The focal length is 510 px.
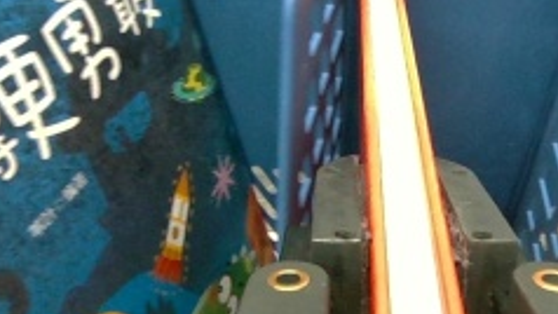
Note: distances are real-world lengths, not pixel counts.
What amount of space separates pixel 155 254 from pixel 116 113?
0.052 m

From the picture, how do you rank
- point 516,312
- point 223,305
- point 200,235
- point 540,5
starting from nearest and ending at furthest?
point 516,312
point 540,5
point 200,235
point 223,305

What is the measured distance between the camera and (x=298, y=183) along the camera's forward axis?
0.113 meters

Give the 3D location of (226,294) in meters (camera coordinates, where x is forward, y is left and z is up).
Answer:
(0.234, 0.023, -0.062)

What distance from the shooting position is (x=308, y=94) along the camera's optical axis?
4.24 inches

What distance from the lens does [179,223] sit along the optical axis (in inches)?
7.71

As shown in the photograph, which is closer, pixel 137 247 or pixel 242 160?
pixel 137 247

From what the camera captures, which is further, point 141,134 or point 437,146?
point 437,146

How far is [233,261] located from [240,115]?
67 millimetres

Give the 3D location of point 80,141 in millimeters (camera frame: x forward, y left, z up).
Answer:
(150, 54, 4)

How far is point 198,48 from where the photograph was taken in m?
0.205

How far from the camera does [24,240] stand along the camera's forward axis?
0.133m

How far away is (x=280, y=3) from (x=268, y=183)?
3.77 inches

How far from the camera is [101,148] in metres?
0.158

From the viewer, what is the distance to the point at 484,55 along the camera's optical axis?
18.2 cm

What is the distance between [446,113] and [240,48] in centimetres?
8.8

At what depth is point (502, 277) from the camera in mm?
74

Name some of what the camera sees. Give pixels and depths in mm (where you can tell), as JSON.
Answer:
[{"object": "thin red-covered book", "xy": [402, 176]}, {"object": "dark-blue picture book", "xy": [26, 155], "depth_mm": 134}]
